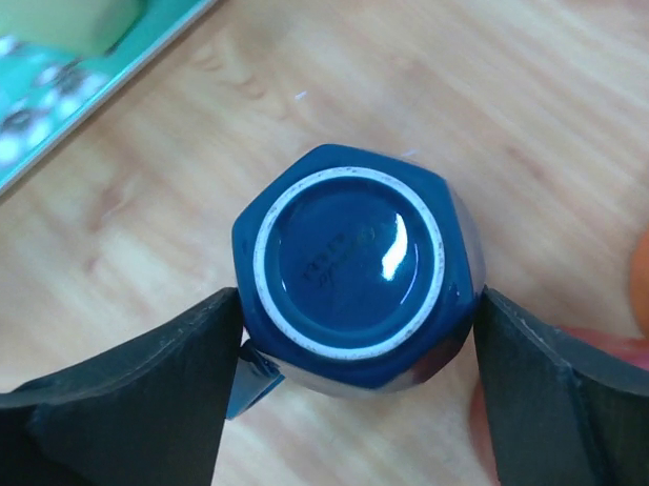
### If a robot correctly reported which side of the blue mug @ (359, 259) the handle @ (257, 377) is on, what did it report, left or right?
Left.

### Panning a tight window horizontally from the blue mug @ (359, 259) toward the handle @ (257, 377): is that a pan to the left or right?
Left.

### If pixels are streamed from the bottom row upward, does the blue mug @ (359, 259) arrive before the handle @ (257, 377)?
No.

